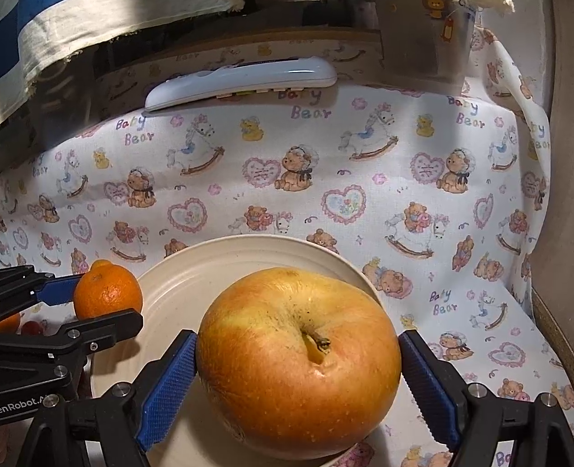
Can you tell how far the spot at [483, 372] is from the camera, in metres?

approximately 0.144 metres

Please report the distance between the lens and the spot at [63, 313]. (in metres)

approximately 0.205 metres

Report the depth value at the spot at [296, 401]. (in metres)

approximately 0.074 metres

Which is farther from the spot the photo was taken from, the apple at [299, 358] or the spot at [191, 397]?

the spot at [191, 397]

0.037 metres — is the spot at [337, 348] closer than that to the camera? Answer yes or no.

no

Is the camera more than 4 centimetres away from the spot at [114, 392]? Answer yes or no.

yes

